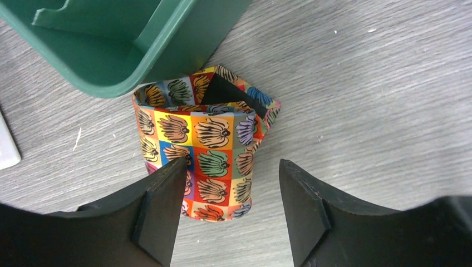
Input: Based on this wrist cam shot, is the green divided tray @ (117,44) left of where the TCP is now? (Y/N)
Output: Y
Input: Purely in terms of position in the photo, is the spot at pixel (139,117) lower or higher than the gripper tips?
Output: higher
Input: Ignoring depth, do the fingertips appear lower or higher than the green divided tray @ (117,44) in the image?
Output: lower
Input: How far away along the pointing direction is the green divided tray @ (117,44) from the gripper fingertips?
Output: 2.7 in
